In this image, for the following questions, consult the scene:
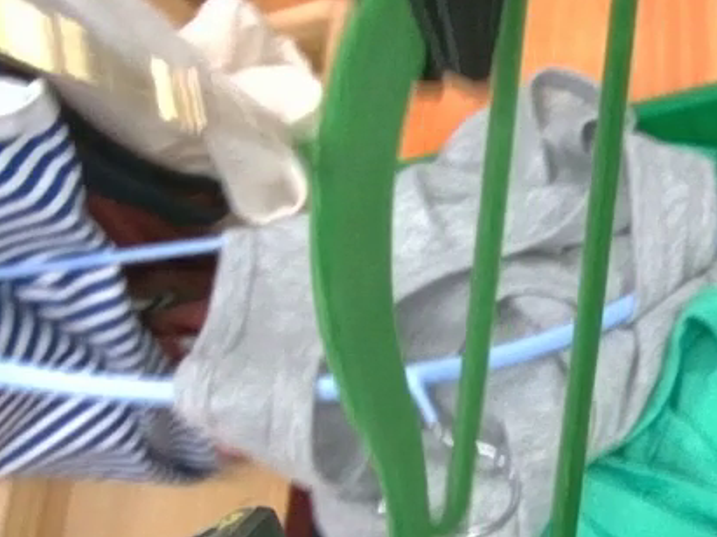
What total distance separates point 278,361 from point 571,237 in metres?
0.168

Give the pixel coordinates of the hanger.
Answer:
[381,161]

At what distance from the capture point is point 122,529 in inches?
30.49

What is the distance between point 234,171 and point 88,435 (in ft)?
0.518

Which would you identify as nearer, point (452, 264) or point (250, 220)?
point (452, 264)

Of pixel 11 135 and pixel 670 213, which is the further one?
pixel 670 213

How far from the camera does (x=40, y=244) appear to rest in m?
0.510

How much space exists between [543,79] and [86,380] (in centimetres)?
30.4

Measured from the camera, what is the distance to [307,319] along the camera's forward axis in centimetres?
51.0

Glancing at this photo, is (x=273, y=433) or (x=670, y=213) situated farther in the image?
(x=670, y=213)

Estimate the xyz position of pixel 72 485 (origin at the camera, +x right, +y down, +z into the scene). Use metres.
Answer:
(-0.190, 0.150, 0.815)

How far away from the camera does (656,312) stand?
49.9cm

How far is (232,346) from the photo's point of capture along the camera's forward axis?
480mm

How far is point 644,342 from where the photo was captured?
0.493 meters

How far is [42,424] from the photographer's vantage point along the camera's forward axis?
59.2cm

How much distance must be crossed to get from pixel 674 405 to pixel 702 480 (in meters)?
0.038

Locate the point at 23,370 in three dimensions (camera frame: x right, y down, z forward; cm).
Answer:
(-12.3, 4.0, 46.4)

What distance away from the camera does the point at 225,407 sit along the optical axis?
0.453 m
